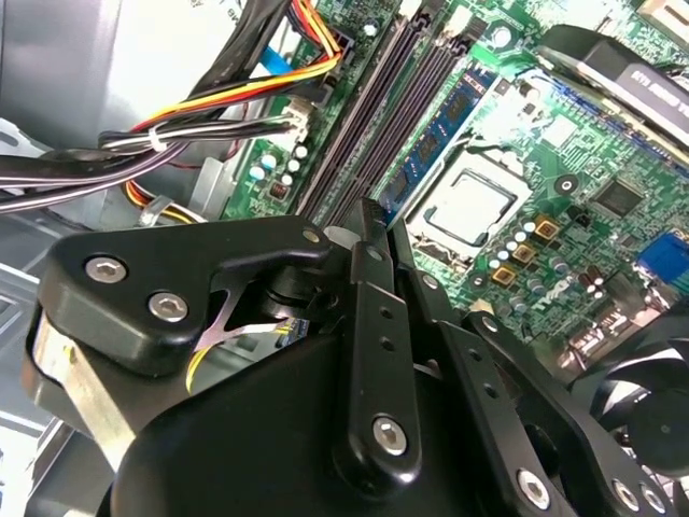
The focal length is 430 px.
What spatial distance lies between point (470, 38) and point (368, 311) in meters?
0.139

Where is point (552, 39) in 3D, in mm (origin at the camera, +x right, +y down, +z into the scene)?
(77, -79, 154)

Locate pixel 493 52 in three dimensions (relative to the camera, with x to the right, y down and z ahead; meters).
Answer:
(0.069, -0.093, 0.194)

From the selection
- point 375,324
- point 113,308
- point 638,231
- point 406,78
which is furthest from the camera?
point 638,231

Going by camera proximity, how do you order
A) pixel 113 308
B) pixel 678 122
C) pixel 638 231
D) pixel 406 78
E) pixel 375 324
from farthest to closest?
pixel 638 231
pixel 406 78
pixel 678 122
pixel 375 324
pixel 113 308

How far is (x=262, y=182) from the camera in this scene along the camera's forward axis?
23.9cm

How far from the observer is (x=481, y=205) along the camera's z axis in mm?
232

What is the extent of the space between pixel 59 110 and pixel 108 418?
0.241m

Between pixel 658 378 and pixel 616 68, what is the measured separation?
6.08 inches

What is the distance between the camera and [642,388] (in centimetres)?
20.8

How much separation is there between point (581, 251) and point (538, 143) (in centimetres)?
7.6

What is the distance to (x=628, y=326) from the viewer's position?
0.263m

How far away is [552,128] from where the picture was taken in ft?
0.692

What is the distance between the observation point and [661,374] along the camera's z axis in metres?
0.205

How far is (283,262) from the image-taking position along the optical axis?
107 mm

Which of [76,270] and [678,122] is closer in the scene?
[76,270]

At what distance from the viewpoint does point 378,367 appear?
77 millimetres

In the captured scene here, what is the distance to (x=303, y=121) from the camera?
19.6cm

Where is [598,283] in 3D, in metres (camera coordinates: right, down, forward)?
(0.151, 0.017, 0.250)

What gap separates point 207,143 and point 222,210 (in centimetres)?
4.0

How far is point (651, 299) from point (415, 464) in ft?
0.792

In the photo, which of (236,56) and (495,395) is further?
(236,56)

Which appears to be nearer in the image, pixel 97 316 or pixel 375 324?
pixel 97 316
